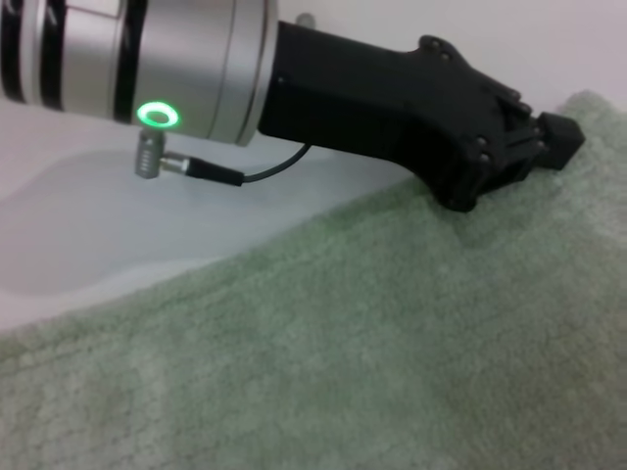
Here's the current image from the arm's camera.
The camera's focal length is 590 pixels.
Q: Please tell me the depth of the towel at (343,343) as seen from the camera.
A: Approx. 9.1 inches
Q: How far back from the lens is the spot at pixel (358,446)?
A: Approx. 8.1 inches
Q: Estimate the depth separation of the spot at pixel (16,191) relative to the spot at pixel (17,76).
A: Approx. 5.2 inches
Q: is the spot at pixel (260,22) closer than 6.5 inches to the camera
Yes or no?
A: No
